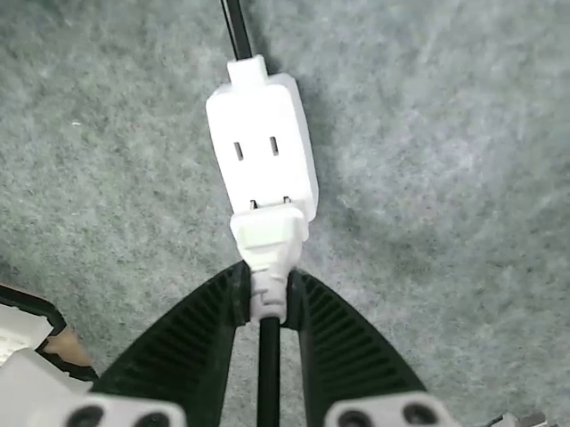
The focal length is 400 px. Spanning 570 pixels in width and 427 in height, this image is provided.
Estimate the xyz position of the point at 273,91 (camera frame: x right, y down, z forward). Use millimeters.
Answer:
(-2, -38, 131)

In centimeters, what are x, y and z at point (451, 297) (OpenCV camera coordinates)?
(8.1, 4.2, 19.3)

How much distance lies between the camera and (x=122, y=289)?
0.680ft

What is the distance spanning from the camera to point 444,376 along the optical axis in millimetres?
221

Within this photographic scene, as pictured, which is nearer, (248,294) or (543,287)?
(248,294)

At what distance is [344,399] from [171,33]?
0.126 m

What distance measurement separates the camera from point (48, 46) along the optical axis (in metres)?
0.144

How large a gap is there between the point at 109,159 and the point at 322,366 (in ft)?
0.408

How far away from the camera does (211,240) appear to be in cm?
18.9

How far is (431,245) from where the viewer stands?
18.0 centimetres

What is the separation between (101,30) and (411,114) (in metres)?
0.116

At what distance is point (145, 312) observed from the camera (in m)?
0.215

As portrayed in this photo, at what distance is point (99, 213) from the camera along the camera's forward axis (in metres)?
0.182

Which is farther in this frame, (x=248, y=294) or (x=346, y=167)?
(x=346, y=167)

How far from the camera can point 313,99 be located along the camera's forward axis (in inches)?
5.98

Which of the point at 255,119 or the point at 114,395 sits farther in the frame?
the point at 255,119

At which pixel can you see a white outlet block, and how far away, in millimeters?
(263,150), 142 millimeters

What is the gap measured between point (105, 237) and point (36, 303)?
0.239ft

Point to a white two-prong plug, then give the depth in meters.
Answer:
(268,238), 0.133 meters
